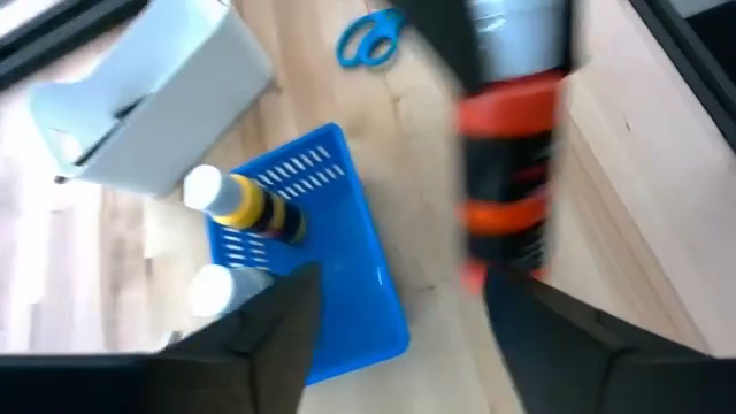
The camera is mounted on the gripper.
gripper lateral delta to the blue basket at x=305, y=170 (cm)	left 6
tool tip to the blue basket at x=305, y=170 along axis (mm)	171
